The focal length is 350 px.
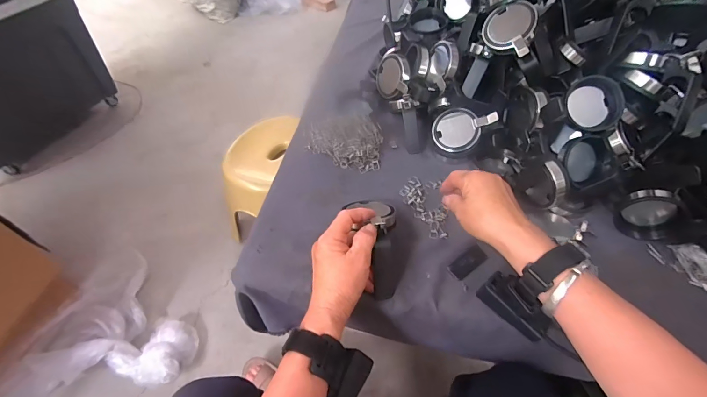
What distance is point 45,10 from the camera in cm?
112.7

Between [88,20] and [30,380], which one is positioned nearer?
[30,380]

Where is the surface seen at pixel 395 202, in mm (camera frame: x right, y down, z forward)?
(60, 6, 496)

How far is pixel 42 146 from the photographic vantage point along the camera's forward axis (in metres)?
1.256

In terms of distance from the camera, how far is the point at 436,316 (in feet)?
1.301

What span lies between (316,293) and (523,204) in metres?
0.322

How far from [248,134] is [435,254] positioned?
0.687m

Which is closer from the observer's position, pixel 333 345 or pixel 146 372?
pixel 333 345

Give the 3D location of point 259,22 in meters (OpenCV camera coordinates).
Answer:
(-0.532, -0.996, 1.972)

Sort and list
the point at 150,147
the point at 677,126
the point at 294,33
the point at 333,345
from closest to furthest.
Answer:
the point at 333,345 → the point at 677,126 → the point at 150,147 → the point at 294,33

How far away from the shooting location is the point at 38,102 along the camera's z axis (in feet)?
3.941

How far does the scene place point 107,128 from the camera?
1.388m

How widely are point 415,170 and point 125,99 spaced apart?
58.79 inches

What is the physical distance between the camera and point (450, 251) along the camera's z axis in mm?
442

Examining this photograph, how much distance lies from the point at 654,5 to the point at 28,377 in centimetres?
127.6

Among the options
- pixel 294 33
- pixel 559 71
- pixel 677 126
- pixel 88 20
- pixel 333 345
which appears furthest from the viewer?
pixel 88 20

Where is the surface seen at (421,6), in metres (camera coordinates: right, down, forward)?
(0.129, -0.368, 0.668)

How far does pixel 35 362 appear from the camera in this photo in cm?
75.8

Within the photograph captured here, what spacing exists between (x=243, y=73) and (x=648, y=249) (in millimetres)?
1589

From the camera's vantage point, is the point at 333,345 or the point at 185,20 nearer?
the point at 333,345

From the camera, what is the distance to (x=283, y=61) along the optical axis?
163.5 centimetres

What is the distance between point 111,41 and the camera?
183.8 cm

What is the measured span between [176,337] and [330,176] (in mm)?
596
